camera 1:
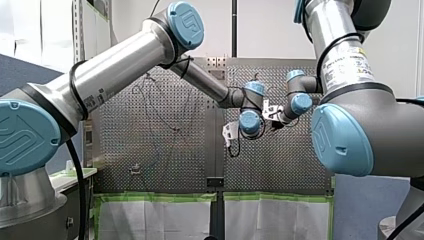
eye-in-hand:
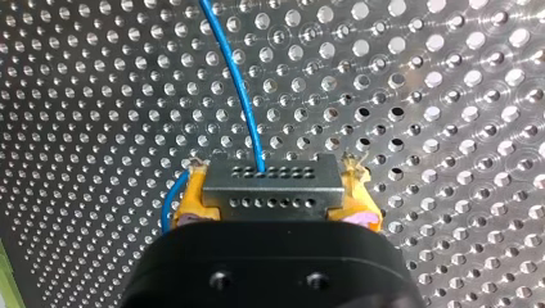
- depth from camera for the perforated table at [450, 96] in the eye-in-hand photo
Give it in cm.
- 24.1 cm
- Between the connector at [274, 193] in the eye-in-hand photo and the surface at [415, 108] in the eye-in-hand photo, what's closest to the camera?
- the connector at [274, 193] in the eye-in-hand photo
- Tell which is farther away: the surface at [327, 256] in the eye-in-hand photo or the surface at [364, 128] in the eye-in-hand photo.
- the surface at [364, 128] in the eye-in-hand photo
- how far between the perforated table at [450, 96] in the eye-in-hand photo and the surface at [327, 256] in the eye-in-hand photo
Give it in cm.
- 19.7 cm
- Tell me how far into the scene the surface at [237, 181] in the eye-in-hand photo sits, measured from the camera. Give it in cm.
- 12.5 cm
